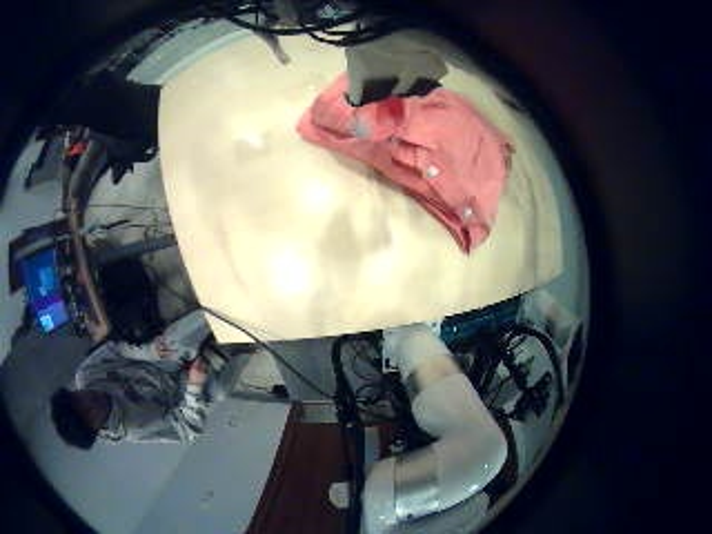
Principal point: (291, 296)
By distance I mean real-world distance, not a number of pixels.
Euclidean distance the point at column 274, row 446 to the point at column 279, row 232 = 1585 millimeters
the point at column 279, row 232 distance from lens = 255 millimeters
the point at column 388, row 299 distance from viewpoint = 252 millimeters
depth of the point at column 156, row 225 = 1127 millimeters
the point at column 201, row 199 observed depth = 261 millimeters
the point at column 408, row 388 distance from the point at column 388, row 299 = 146 millimeters
